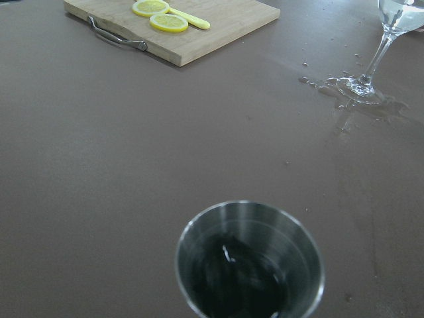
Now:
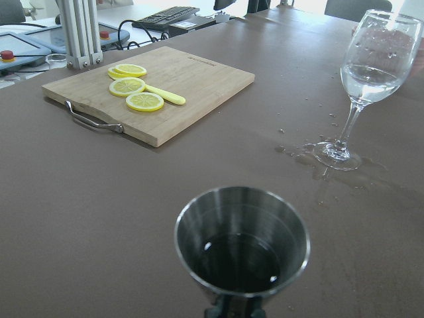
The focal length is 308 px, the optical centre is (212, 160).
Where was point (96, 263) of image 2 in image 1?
[124, 156]
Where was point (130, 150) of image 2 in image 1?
[154, 66]
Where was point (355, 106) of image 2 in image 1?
[386, 38]
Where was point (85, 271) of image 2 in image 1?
[113, 162]
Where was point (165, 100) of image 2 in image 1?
[189, 23]
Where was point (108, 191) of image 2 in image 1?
[133, 99]
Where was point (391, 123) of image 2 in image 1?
[417, 68]
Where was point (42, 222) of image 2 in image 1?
[70, 119]
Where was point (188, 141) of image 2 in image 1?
[211, 64]
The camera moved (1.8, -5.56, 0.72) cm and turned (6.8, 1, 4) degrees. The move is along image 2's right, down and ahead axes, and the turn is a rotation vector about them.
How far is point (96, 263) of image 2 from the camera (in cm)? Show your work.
Match in image 1: (124, 156)
Lens distortion: small
Without the rotation = (124, 156) rotated by (-6.8, -1, -4) degrees = (119, 199)
Disparity in y = 199 - 263 = -64 px
Pixels from centre = 199 - 160 = 39 px
Depth = (focal length * move down - pixels from centre * move ahead) / disparity = (308 * (-5.56) - 39 * 0.72) / (-64) = (-1712.48 - 28.08) / (-64) = -1740.56 / (-64) = 27.2 cm
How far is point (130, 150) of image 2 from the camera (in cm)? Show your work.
Match in image 1: (154, 66)
Lens distortion: small
Without the rotation = (154, 66) rotated by (-6.8, -1, -4) degrees = (145, 109)
Disparity in y = 109 - 150 = -41 px
Pixels from centre = 109 - 160 = -51 px
Depth = (focal length * move down - pixels from centre * move ahead) / disparity = (308 * (-5.56) - (-51) * 0.72) / (-41) = (-1712.48 - (-36.72)) / (-41) = -1675.76 / (-41) = 40.9 cm
